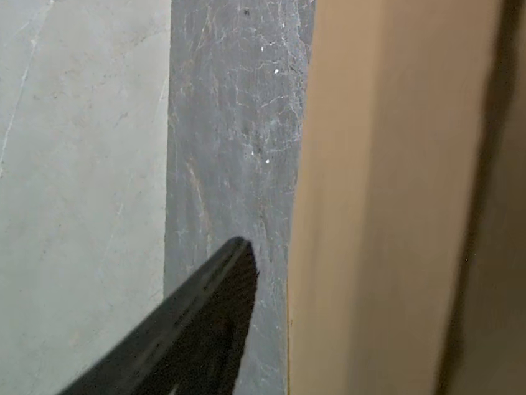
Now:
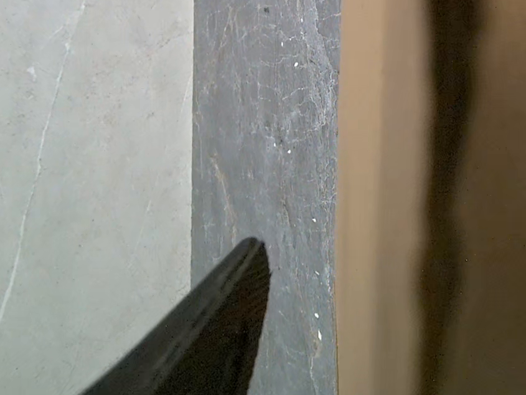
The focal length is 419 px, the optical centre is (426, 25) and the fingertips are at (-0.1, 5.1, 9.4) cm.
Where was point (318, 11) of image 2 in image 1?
[300, 17]
